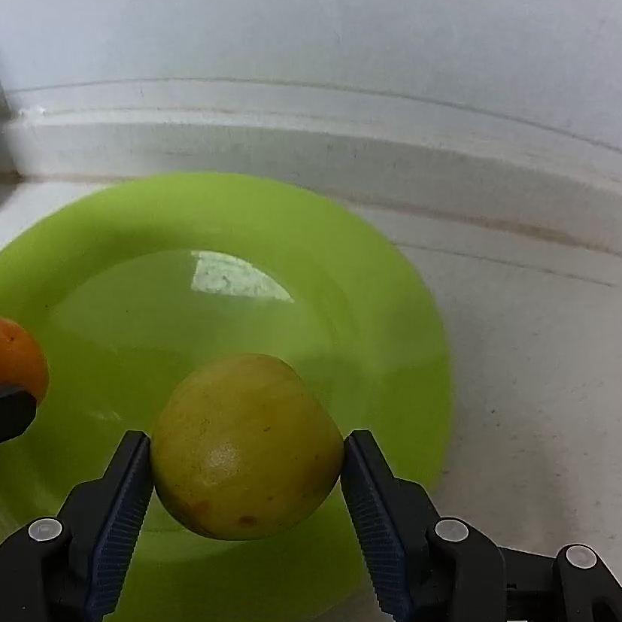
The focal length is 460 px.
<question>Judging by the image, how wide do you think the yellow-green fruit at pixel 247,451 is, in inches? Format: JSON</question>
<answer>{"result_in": 1.8}</answer>
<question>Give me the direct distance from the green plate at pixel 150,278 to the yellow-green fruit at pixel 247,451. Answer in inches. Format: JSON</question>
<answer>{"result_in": 5.4}</answer>
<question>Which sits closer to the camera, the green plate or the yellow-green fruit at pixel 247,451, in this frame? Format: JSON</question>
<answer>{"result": "yellow-green fruit"}</answer>
